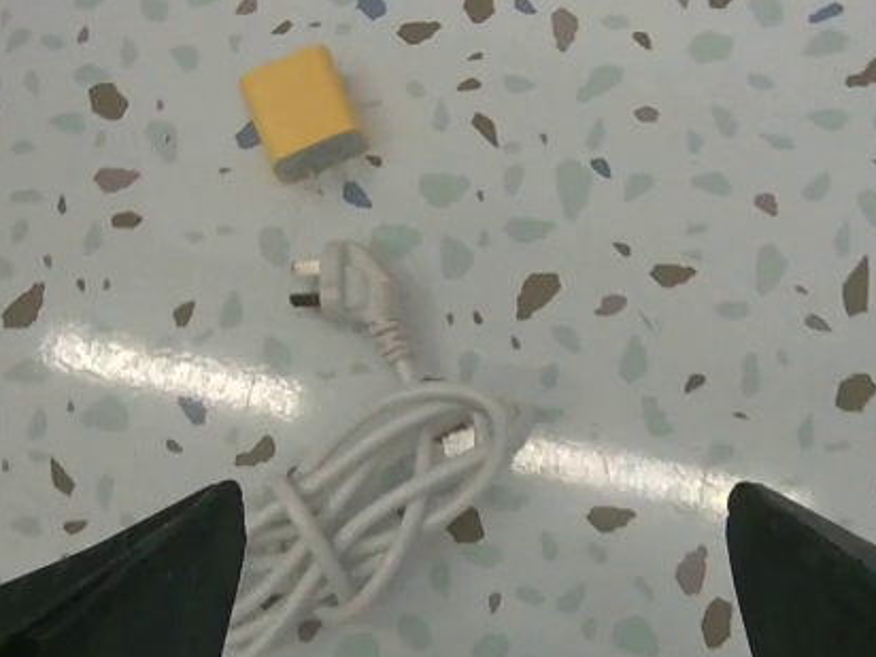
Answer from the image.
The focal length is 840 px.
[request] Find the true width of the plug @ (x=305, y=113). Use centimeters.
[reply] roughly 4.1 cm
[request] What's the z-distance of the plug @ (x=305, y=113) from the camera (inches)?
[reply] roughly 13.7 in
